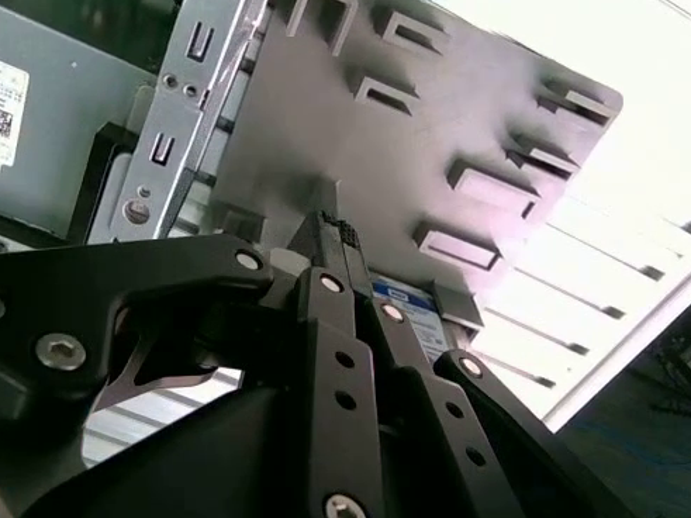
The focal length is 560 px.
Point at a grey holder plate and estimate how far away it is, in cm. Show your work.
Pixel: (449, 133)
Edge pixels: (251, 82), (548, 211)
Size in the image = sqrt((548 - 251)**2 + (211 - 82)**2) = 324 px
Physical size ~ 21.3 cm
Distance from the camera = focal length * physical size / size in the image = 560 * 21.3 / 324 = 36.8 cm
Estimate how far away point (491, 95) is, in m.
0.34
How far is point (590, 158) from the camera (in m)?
0.36
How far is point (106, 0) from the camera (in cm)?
30.5
